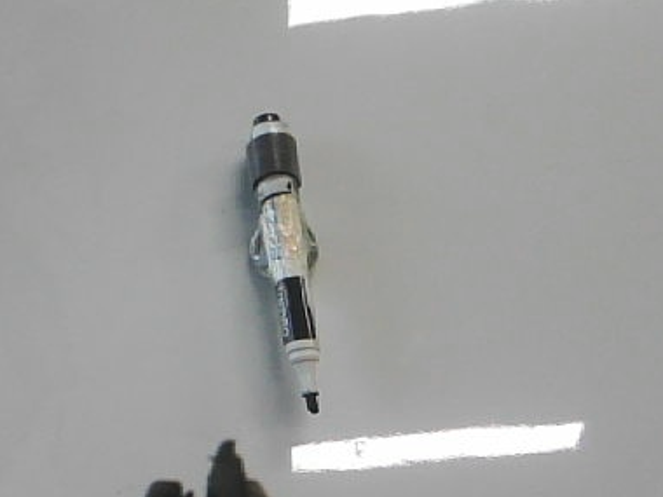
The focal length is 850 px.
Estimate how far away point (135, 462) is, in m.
0.376
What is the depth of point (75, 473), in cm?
37.6
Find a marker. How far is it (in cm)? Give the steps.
Position in the image: (283, 245)
Endpoints: (256, 264), (313, 262)
Size in the image = sqrt((313 - 256)^2 + (264 - 262)^2) = 57 px
Real size ≈ 2.7 cm
Depth = focal length * real size / size in the image = 850 * 2.7 / 57 = 40.3 cm
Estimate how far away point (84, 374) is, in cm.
38.7
